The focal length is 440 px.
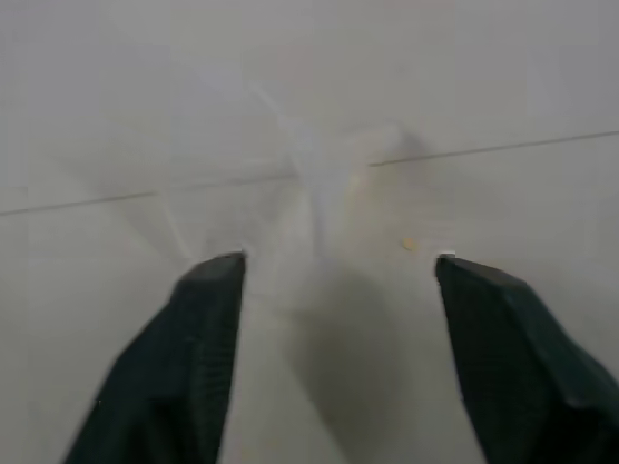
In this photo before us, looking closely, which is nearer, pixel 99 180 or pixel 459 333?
pixel 459 333

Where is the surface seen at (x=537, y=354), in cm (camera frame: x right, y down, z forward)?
(3.3, 1.8, 6.2)

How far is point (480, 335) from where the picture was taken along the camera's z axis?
76 millimetres

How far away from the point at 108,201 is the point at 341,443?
0.111m

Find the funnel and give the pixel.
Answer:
(318,185)

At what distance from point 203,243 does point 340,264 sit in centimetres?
4.2

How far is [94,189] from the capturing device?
15.4 centimetres

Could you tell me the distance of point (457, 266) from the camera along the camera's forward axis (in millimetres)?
88

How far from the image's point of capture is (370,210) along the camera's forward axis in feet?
0.433

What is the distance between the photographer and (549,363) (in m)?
0.061

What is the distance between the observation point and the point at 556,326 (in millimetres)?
66

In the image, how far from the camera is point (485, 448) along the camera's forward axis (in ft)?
0.234

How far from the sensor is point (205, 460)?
0.216 ft

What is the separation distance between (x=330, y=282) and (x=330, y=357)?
0.023 m

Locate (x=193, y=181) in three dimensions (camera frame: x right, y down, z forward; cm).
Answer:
(-3.9, -1.7, 14.9)

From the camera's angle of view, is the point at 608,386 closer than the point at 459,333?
Yes

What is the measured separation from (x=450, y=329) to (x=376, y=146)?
0.257ft

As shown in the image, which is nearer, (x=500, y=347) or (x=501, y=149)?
(x=500, y=347)
